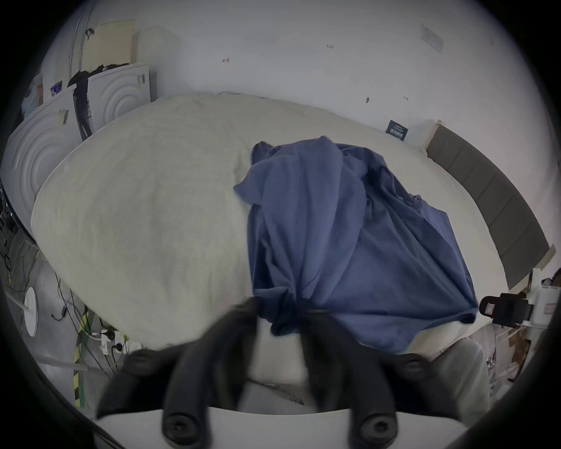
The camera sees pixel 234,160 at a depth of 27.5 centimetres.
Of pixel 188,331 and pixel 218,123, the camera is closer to pixel 188,331.
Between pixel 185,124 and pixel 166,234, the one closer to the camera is pixel 166,234.
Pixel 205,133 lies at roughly 33.6 centimetres from the camera.
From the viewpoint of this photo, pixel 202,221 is 18.8 centimetres away.
